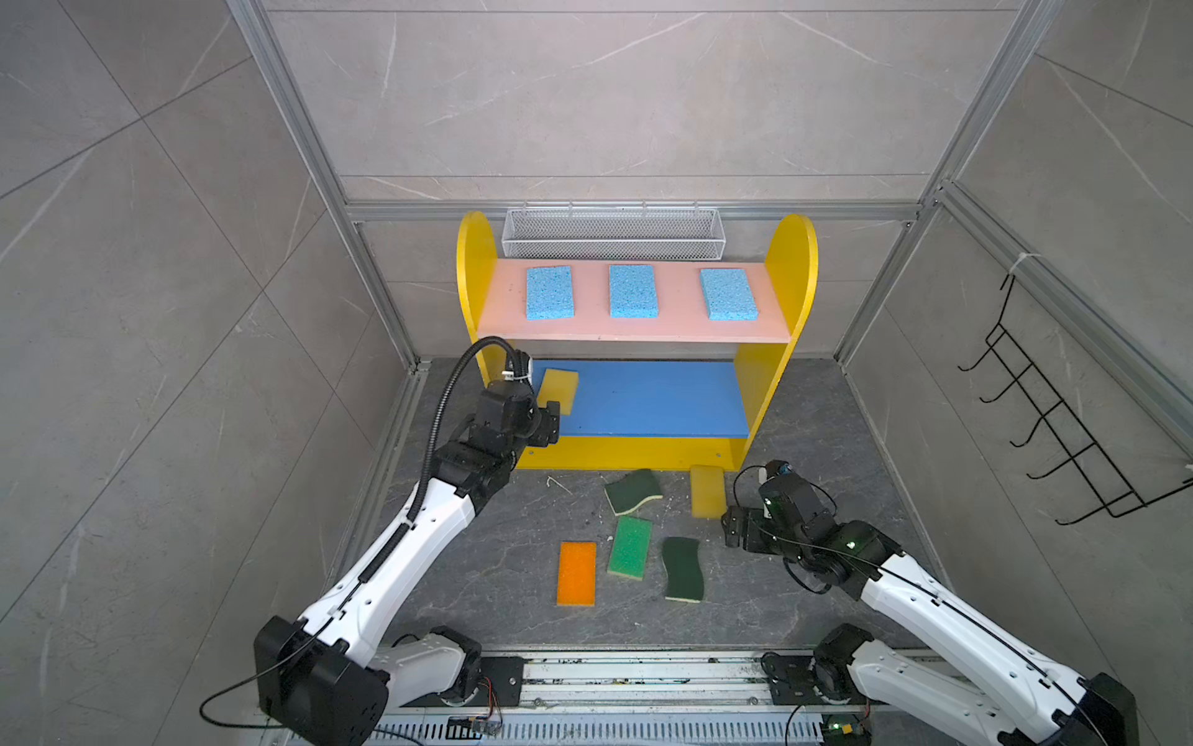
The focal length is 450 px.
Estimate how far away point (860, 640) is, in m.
0.66
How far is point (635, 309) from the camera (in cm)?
71.6
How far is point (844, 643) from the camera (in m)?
0.67
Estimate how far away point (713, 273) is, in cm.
78.2
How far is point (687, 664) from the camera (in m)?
0.78
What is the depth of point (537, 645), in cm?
79.9
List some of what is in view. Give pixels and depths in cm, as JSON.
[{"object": "orange sponge", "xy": [576, 564], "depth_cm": 86.5}, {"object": "black wire hook rack", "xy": [1060, 425], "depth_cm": 68.4}, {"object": "aluminium base rail", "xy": [745, 697], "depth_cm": 74.9}, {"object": "bright green sponge", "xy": [629, 554], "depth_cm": 87.1}]
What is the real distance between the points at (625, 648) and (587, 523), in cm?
23.9
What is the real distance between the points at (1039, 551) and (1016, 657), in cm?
40.6
